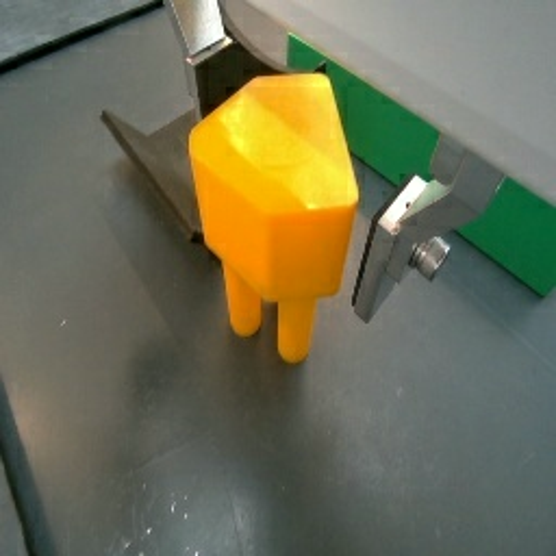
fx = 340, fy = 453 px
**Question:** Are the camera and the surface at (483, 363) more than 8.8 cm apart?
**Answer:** Yes

